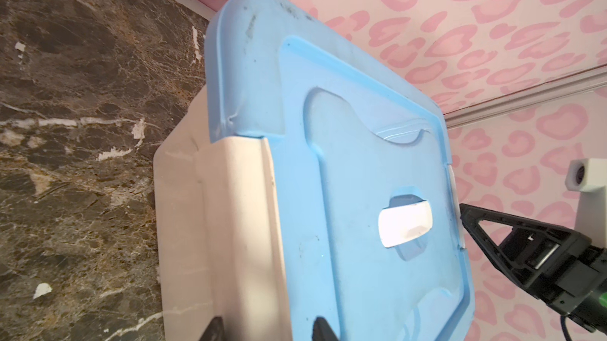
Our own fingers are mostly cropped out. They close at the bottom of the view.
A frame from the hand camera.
To aim the arm at the white latch near (244, 215), jog it 1 cm left and 3 cm up.
Looking down the gripper's axis, the fingertips are behind the white latch near (244, 215) by 2 cm.
